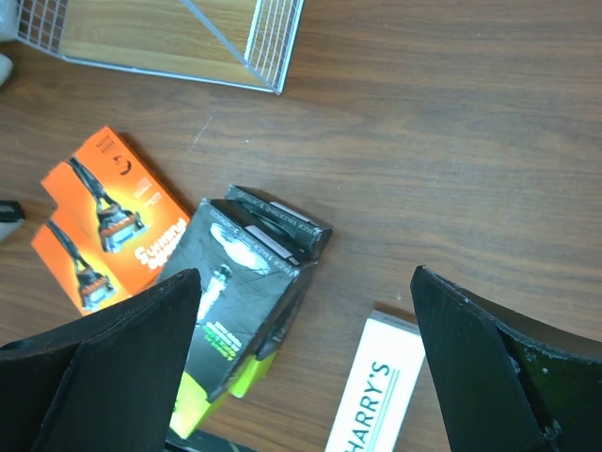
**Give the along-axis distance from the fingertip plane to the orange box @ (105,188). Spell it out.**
twenty-two centimetres

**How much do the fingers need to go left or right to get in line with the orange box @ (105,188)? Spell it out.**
left twenty-two centimetres

